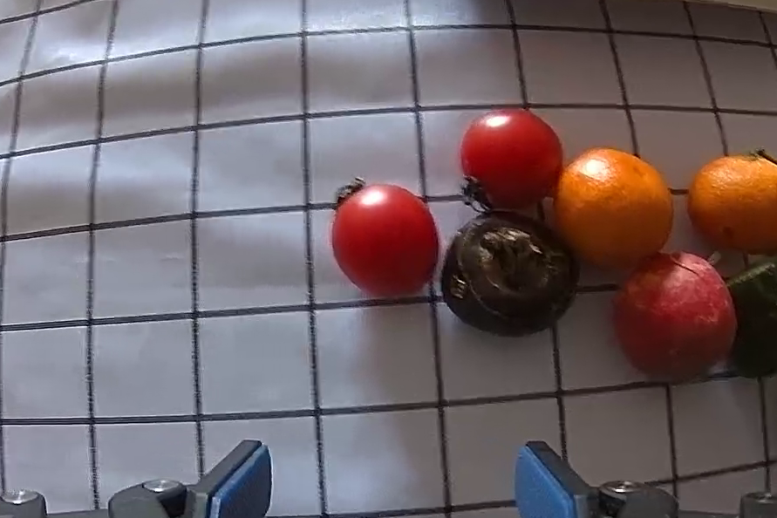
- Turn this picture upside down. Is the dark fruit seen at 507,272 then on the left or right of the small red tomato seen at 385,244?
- Left.
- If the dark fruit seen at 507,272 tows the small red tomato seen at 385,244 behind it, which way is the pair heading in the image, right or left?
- Right.
